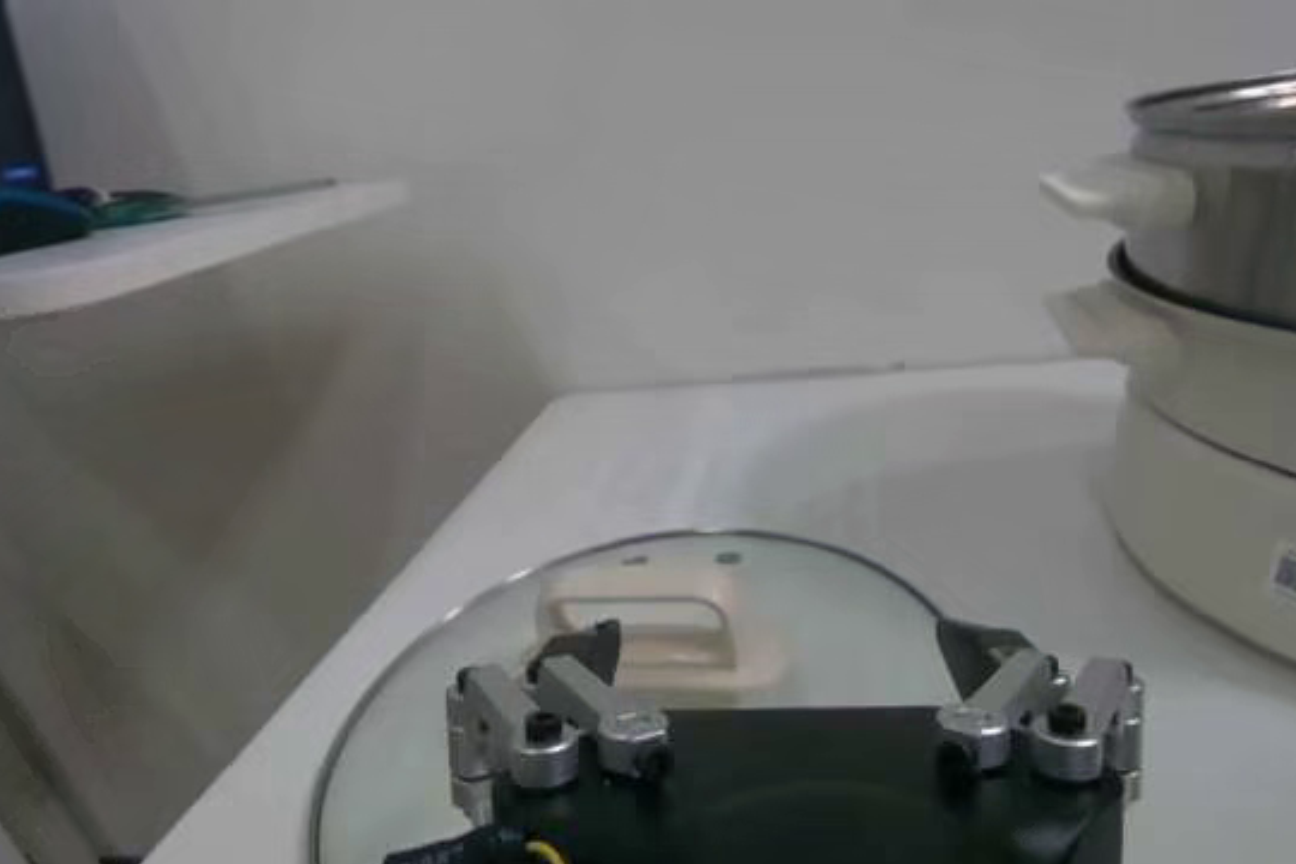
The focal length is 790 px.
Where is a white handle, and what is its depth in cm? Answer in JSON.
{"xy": [1124, 190], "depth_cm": 31.6}
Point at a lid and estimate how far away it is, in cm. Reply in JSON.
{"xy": [776, 644], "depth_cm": 34.1}
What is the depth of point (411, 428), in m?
0.784
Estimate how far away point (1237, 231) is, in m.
0.287
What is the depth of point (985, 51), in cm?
59.0
